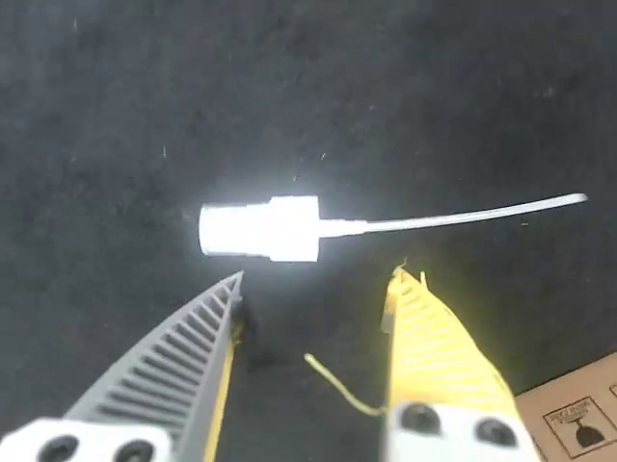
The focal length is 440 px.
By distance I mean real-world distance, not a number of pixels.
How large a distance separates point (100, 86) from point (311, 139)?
0.069 meters

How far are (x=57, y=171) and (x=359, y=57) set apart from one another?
0.353 ft

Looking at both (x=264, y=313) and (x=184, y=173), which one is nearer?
(x=184, y=173)

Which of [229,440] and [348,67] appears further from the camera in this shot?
[229,440]

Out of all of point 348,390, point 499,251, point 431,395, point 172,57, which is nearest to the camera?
point 431,395

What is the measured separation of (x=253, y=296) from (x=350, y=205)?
0.054 meters

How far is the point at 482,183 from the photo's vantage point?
0.517 ft

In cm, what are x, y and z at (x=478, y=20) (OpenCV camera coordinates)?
(5.6, -6.3, 13.5)

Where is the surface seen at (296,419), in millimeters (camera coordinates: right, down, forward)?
(0, 90, 206)

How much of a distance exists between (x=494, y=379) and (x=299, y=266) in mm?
92

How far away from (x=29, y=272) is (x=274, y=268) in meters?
0.092

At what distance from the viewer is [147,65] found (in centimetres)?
13.8

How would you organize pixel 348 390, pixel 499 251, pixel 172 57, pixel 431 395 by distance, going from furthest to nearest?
1. pixel 348 390
2. pixel 499 251
3. pixel 172 57
4. pixel 431 395

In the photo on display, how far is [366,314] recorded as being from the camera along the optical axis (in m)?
0.181

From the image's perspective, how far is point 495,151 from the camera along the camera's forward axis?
153 millimetres

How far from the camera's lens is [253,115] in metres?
0.145

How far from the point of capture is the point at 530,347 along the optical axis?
19.1 cm

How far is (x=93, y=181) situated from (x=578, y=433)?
216 millimetres

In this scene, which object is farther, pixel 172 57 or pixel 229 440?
pixel 229 440

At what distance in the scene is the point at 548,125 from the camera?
15.0cm

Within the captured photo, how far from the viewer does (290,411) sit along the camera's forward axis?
0.204m

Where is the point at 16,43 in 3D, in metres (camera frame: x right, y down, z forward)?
(-0.085, -0.056, 0.133)

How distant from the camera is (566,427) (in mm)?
188
